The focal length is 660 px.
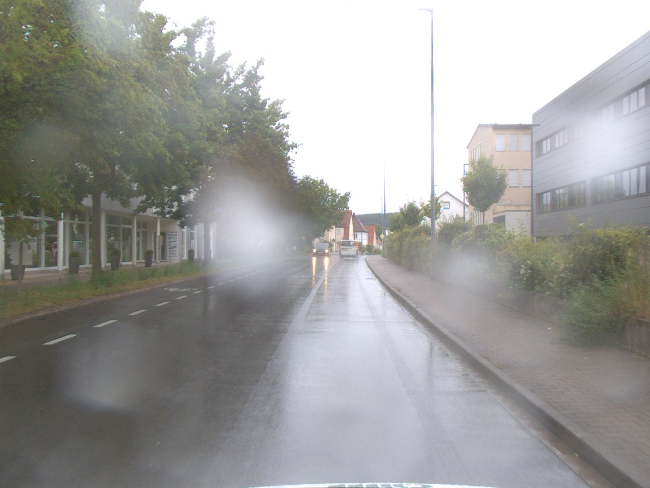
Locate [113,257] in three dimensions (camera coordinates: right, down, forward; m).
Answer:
(-11.34, 0.66, 35.58)

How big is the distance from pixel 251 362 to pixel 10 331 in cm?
521

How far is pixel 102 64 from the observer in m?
10.0

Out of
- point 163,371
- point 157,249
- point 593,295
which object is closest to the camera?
point 163,371

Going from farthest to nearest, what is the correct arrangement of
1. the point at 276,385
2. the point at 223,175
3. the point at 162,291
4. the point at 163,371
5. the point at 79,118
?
1. the point at 223,175
2. the point at 162,291
3. the point at 79,118
4. the point at 163,371
5. the point at 276,385

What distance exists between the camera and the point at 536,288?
12.7 m

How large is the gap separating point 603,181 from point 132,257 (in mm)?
29167

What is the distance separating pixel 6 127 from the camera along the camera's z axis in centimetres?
1474

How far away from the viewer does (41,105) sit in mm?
12180

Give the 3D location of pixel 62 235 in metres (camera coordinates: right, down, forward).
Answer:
(-12.04, -0.37, 30.49)

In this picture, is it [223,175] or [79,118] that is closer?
[79,118]

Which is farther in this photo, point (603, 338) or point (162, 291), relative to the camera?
point (162, 291)

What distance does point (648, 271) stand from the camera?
28.6 feet

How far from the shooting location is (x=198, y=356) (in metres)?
8.87

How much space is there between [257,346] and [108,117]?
6891 mm

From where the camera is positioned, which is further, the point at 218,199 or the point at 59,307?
the point at 218,199

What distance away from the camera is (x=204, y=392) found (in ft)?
22.3

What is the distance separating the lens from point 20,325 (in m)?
11.8

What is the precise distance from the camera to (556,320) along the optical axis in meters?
9.50

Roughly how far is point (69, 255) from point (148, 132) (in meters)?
21.0

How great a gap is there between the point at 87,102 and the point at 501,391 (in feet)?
30.2

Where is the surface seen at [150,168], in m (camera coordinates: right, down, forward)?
(-4.91, -2.02, 18.58)

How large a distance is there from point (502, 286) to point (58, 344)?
968 cm
